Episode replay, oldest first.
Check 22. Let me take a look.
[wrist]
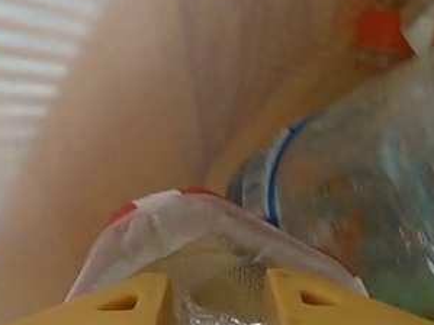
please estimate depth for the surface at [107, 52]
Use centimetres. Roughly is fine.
13
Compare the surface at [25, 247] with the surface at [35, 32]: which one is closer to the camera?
surface at [35, 32]
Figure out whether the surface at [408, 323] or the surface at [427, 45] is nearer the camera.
surface at [408, 323]
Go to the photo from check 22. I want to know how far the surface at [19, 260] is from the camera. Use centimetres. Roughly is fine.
15
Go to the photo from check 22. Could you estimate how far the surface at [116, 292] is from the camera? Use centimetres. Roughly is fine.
9
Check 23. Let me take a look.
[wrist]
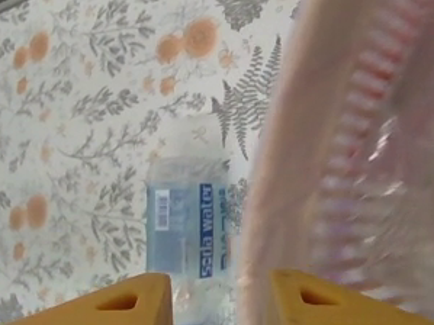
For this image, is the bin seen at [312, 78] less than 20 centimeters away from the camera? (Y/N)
Y
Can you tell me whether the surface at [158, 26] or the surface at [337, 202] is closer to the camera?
surface at [337, 202]
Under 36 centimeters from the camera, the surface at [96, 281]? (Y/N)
N
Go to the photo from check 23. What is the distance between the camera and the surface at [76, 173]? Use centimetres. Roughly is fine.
64
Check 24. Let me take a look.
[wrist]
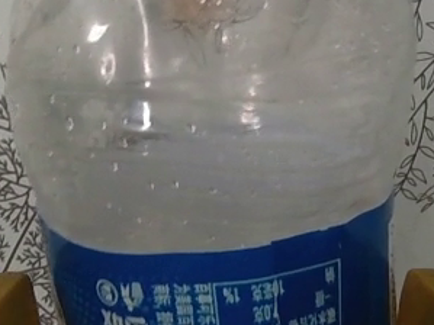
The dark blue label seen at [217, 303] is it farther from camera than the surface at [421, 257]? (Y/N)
N
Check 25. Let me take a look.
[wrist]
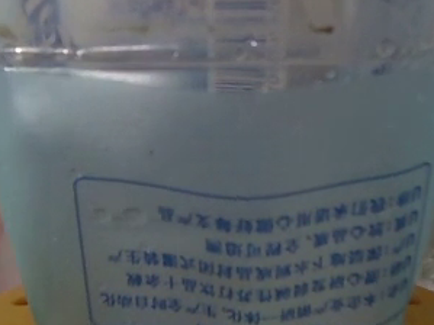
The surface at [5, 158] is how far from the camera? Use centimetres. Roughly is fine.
6
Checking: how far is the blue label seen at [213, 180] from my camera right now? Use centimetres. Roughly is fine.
6
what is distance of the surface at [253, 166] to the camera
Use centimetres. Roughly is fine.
5
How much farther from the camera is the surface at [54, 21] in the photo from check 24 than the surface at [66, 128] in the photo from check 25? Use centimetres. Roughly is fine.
6
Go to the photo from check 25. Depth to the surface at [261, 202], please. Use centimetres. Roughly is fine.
6
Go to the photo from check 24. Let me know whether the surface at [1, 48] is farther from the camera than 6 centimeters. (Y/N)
Y
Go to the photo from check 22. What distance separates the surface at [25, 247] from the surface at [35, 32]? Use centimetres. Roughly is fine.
6
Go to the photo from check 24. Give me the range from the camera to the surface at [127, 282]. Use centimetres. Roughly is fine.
7
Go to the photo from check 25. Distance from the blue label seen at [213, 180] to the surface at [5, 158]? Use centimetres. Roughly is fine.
2
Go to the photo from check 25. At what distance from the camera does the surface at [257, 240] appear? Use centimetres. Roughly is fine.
6
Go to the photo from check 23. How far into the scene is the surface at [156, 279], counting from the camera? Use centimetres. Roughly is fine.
9
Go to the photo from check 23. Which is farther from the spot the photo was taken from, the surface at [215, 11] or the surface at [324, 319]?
surface at [215, 11]
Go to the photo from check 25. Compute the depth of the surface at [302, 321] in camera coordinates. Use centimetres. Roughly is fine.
6
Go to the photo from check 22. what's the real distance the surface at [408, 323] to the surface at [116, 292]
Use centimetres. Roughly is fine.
4
